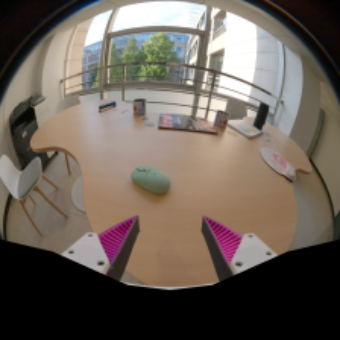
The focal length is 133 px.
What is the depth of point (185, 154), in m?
0.43
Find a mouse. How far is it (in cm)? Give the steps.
Position in the image: (150, 180)
Edges: (145, 190), (156, 170)
Size in pixels = sqrt((156 - 145)^2 + (190 - 170)^2) = 23 px
Physical size: about 5.4 cm
Depth = focal length * physical size / size in pixels = 133 * 5.4 / 23 = 31.2 cm
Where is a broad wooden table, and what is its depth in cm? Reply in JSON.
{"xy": [182, 190], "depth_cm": 31.8}
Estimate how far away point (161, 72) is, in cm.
151.3
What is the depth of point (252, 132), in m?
0.67
